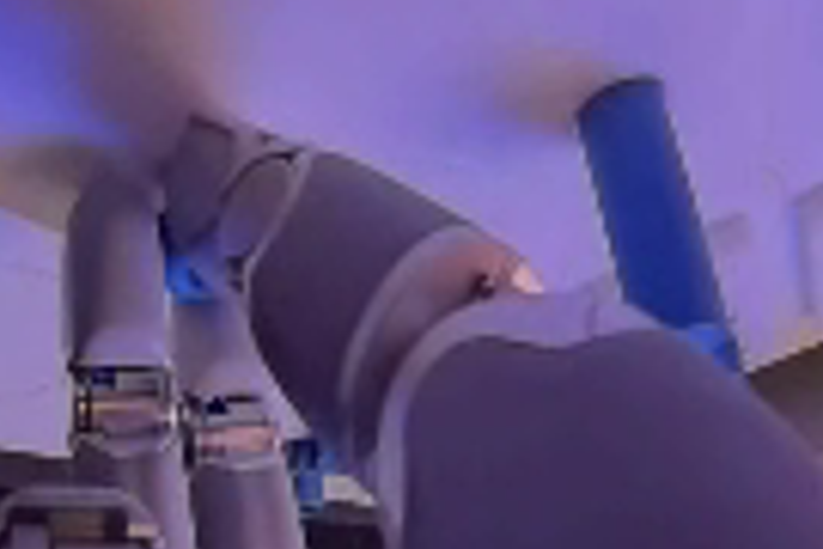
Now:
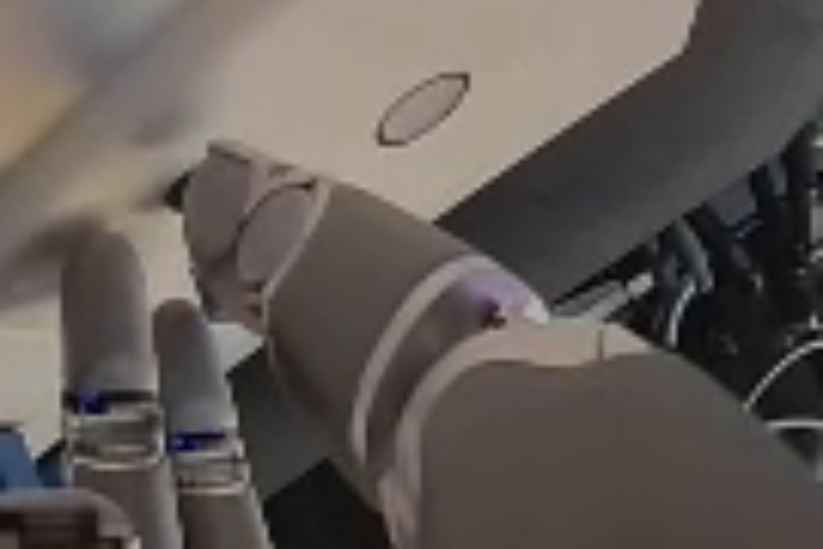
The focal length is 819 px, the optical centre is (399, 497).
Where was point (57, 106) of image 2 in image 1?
out of view
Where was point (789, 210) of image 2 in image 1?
out of view
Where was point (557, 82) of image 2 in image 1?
out of view
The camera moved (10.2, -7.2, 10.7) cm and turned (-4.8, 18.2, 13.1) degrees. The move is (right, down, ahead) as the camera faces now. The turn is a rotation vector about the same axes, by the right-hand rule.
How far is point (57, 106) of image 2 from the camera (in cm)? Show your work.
Match in image 1: out of view, so can't triangulate
Estimated depth ≈ 10.4 cm
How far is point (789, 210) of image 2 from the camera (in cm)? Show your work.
Match in image 1: out of view, so can't triangulate
Estimated depth ≈ 72.6 cm
